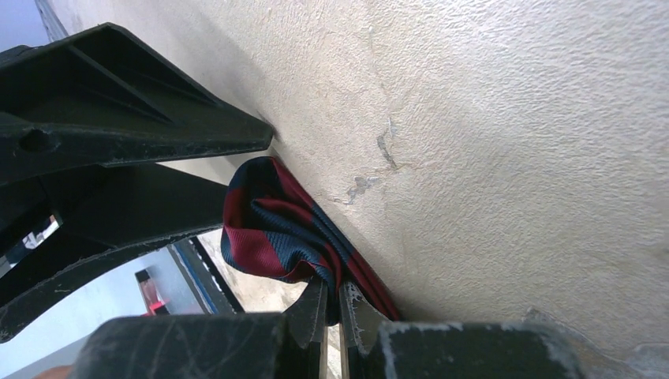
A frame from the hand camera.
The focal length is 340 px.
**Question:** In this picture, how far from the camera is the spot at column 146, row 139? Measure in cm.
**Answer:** 12.4 cm

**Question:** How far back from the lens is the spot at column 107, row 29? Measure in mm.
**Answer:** 138 mm

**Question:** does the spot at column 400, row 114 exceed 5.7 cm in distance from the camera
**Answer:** Yep

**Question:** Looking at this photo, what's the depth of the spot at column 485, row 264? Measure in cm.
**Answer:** 9.7 cm

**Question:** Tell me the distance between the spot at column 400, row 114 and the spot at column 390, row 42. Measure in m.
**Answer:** 0.020 m

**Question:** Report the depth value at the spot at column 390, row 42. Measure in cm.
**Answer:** 9.4 cm

